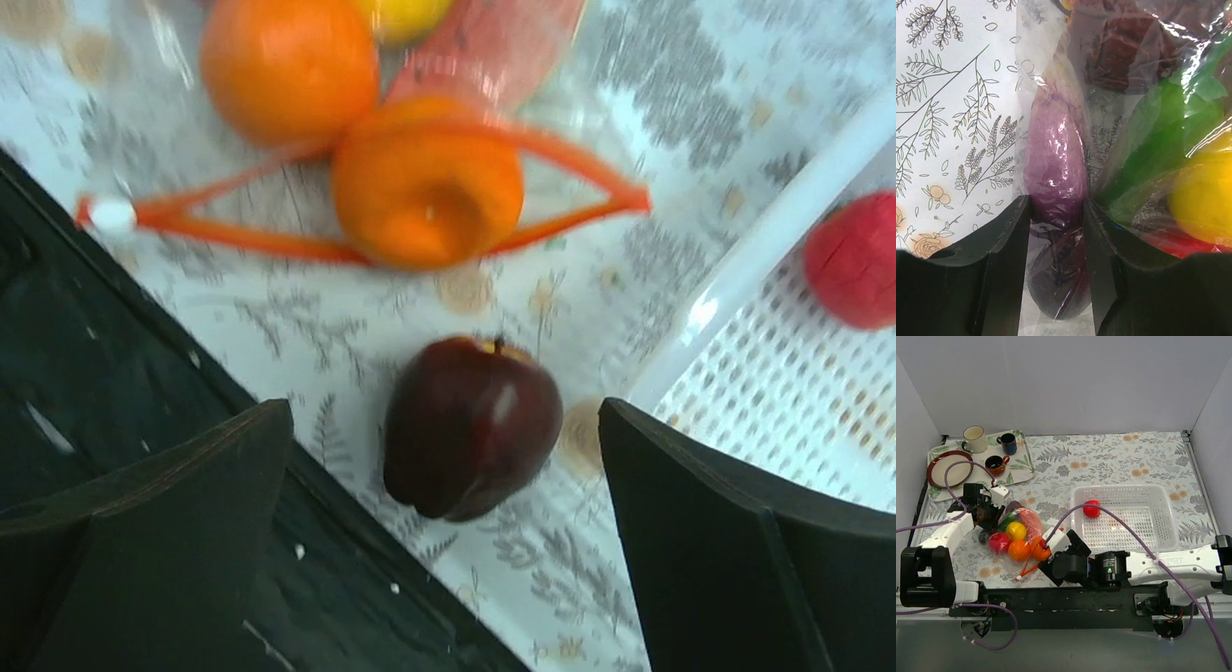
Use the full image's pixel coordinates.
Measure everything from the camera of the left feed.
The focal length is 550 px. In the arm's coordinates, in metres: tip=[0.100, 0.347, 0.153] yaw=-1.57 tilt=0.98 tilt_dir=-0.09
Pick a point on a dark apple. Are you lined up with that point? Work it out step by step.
Dark apple: pixel (469, 434)
Going straight down, the gripper lands at: (419, 408)
Error right in the image: about 0.020 m
Error up in the image: about -0.011 m
Image right, in the arm's axes = (cos(yaw), sin(yaw)) = (cos(-1.57), sin(-1.57)) = (0.001, -1.000)
Image up, in the arm's axes = (-sin(yaw), cos(yaw)) = (1.000, 0.001)
Move = error right * image right + error up * image up = 0.020 * (0.001, -1.000) + (-0.011) * (1.000, 0.001) = (-0.011, -0.020) m
Target = tip + move = (0.100, 0.347) + (-0.011, -0.020) = (0.089, 0.327) m
Length of the move = sqrt((-0.011)^2 + (-0.020)^2) = 0.023 m
Lined up (within 0.02 m)? 0.023 >= 0.02, so no
